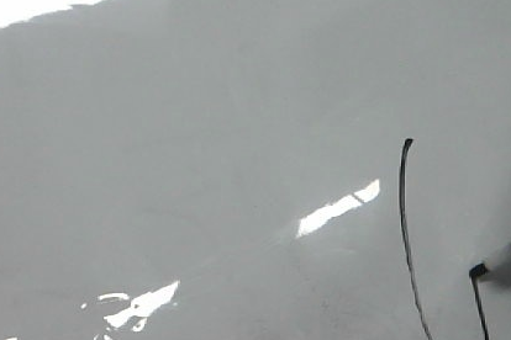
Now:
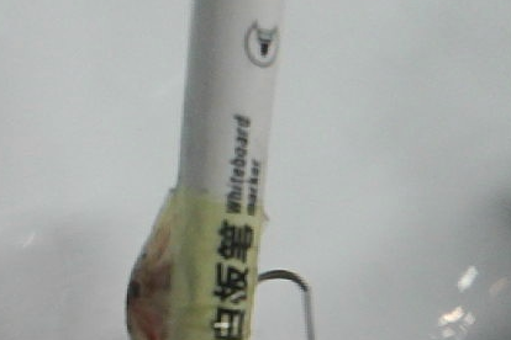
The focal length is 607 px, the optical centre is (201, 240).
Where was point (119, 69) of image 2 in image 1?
[316, 139]
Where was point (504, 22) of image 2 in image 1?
out of view
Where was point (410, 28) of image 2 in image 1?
out of view
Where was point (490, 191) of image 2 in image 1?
out of view
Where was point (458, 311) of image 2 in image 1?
out of view
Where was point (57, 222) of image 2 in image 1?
[291, 253]
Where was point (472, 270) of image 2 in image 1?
out of view
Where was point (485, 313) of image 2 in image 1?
out of view
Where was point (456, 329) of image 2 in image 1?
out of view
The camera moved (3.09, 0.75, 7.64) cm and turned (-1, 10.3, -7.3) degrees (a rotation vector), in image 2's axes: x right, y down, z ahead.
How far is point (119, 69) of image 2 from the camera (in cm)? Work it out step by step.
Match in image 1: (316, 139)
Lens distortion: small
With the camera's turn undone = (316, 139) rotated by (1, -10.3, 7.3) degrees = (218, 138)
Parallax in x = 218 - 119 = 99 px
Pixels from centre = 218 - 201 = 17 px
Depth = (focal length * move right - pixels from centre * move ahead) / parallax = (607 * 3.09 - 17 * 7.64) / 99 = (1875.63 - 129.88) / 99 = 1745.75 / 99 = 17.6 cm
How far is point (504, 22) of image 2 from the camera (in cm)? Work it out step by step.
Match in image 1: out of view, so can't triangulate
Estimated depth ~ 27.8 cm
